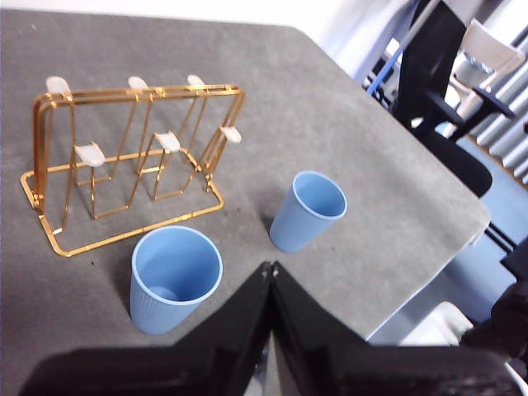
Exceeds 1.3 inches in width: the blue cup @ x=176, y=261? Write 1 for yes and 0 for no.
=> 1
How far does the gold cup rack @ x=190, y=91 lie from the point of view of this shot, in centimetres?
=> 42.4 centimetres
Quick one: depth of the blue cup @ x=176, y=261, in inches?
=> 16.0 inches
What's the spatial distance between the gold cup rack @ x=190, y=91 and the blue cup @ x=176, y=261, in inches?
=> 7.5 inches
